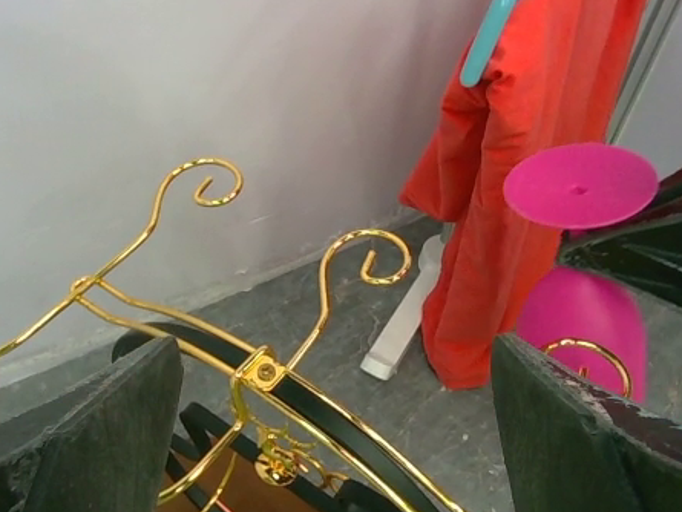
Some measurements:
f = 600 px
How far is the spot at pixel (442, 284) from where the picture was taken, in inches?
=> 22.3 inches
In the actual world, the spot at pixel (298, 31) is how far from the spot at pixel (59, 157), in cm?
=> 21.2 centimeters
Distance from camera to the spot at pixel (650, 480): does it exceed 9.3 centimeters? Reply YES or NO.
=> NO
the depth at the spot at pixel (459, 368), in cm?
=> 56.9 centimeters
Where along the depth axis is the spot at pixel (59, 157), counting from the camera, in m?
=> 0.453 meters
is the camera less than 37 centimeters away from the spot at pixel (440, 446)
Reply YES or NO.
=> NO
